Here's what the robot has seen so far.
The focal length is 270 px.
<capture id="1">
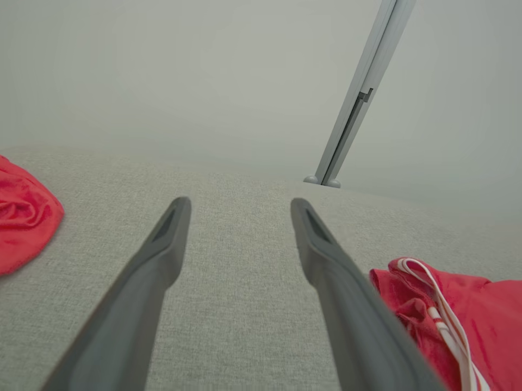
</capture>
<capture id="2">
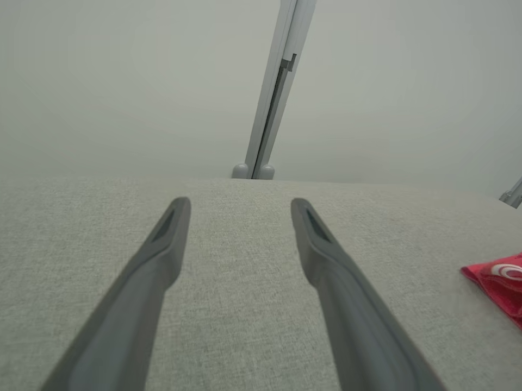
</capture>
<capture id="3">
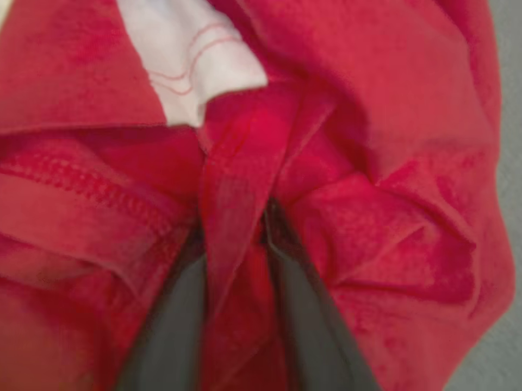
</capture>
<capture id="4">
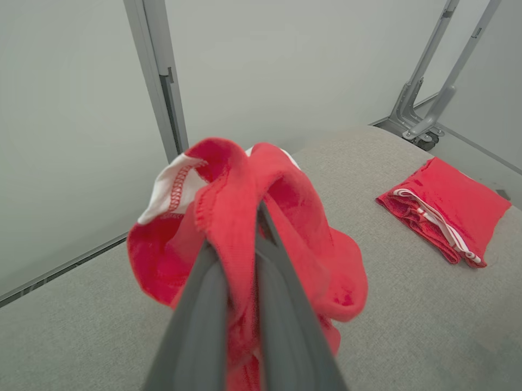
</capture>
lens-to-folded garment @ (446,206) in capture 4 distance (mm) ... 456
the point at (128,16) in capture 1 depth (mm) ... 535
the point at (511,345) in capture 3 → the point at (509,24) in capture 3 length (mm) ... 162
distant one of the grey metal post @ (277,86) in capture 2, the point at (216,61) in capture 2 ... grey metal post @ (277,86) in capture 2
